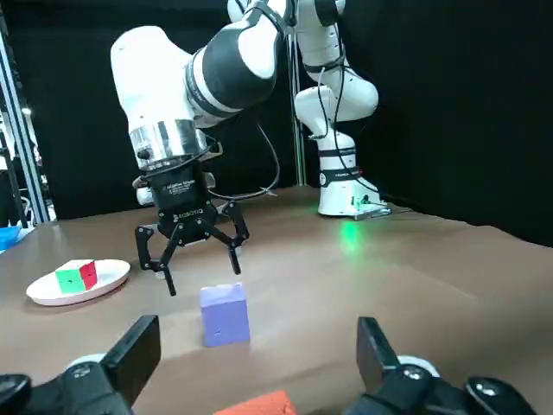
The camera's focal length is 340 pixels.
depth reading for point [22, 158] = 126.4 centimeters
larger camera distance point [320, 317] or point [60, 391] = Point [320, 317]
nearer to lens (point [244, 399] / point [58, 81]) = Point [244, 399]
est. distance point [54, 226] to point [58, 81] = 56.1 centimeters
